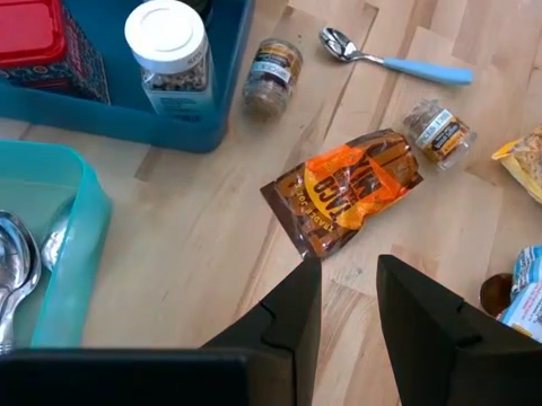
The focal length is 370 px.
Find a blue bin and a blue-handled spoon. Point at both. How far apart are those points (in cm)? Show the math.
Blue bin: pixel (127, 120), depth ≈ 25.6 cm
Blue-handled spoon: pixel (445, 74), depth ≈ 35.6 cm
Offset in the image plane ≈ 26.8 cm
Depth offset = 35.6 - 25.6 = 10.0 cm
Distance = √(offset in the image plane² + depth offset²) = √(26.8² + 10.0²) = 28.6 cm
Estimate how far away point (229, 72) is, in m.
0.261
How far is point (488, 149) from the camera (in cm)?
35.3
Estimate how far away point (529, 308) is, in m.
0.265
